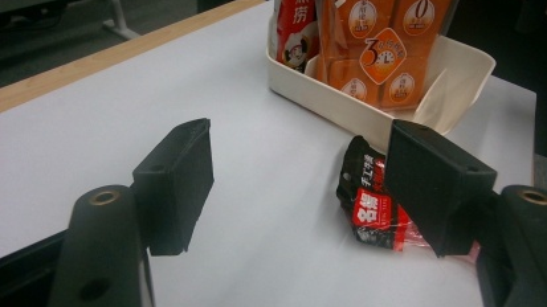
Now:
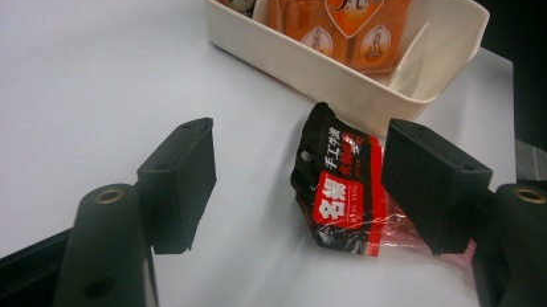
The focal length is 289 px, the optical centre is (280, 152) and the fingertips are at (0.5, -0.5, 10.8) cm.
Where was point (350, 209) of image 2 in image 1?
[380, 216]
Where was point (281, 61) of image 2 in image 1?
[325, 104]
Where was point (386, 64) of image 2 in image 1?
[411, 102]
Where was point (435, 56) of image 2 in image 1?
[454, 93]
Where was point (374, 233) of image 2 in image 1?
[399, 234]
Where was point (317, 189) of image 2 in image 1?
[355, 201]
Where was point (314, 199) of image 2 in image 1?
[354, 208]
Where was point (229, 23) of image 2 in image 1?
[284, 75]
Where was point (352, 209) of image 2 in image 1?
[383, 216]
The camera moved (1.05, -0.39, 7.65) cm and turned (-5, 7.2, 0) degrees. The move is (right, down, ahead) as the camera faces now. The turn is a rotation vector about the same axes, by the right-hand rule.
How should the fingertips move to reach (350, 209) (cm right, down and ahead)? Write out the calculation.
Match in image 1: (380, 216)
Lens distortion: small
With the camera's turn undone = (380, 216) rotated by (5, -7.2, 0) degrees = (340, 188)
Parallax in y = 188 - 209 = -21 px
Pixels from centre = 188 - 152 = 36 px
Depth = (focal length * move down - pixels from centre * move ahead) / parallax = (289 * (-0.39) - 36 * 7.65) / (-21) = (-112.71 - 275.4) / (-21) = -388.11 / (-21) = 18.5 cm
Right of the camera = (x - centre x) * depth / focal length = (350 - 280) * 18.5 / 289 = 4.5 cm
Down from the camera = (y - centre y) * depth / focal length = (209 - 152) * 18.5 / 289 = 3.6 cm
Offset = (right, down, depth) - fingertips = (4.5, 3.6, 18.5) - (0.5, -0.5, 10.8) = (4.0, 4.1, 7.7) cm
Would closing now pinch that exact spot? no
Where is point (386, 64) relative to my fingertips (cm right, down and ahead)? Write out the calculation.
Match in image 1: (411, 102)
Lens distortion: small, but there's too little parallax to triangulate reliably
Depth by eye: about 29.7 cm
Right of the camera: about 10.9 cm
Down from the camera: about -9.2 cm
Offset = (right, down, depth) - fingertips = (10.9, -9.2, 29.7) - (0.5, -0.5, 10.8) = (10.4, -8.7, 18.9) cm
Would closing now pinch that exact spot? no
